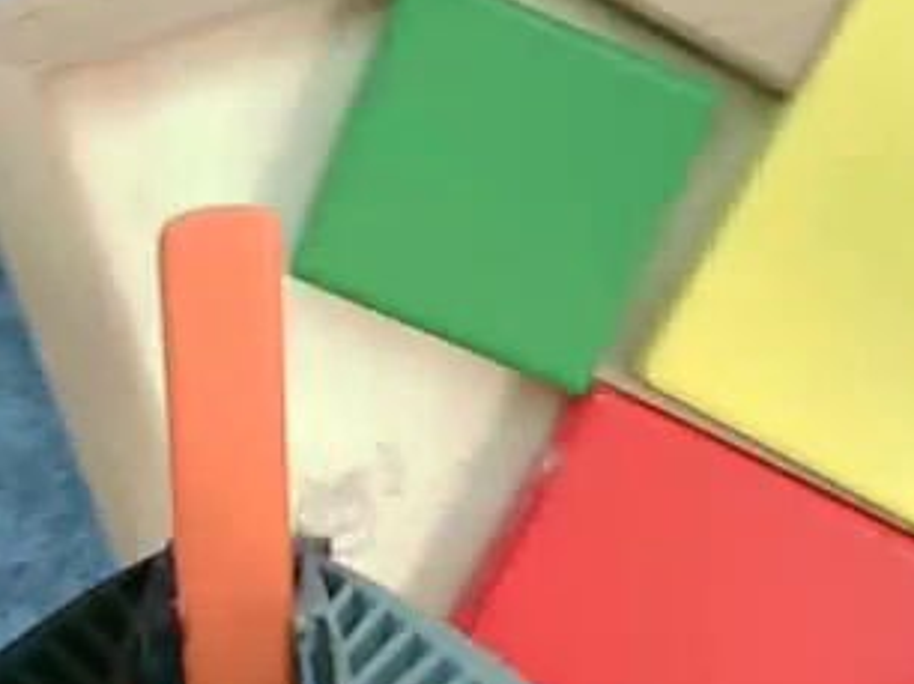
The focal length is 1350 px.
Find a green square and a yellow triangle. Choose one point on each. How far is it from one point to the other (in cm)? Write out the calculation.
Green square: at (509, 156), depth ≈ 14.0 cm
Yellow triangle: at (888, 312), depth ≈ 14.2 cm
Difference across the image ≈ 4.3 cm
Depth difference = 14.2 − 14.0 = 0.2 cm
Total distance = √(difference across the image² + depth difference²) = √(4.3² + 0.2²) = 4.3 cm
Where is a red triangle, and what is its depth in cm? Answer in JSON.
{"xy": [730, 619], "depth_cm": 15.1}
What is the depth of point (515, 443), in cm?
15.5
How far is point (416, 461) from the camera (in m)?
0.155
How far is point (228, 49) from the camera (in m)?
0.146
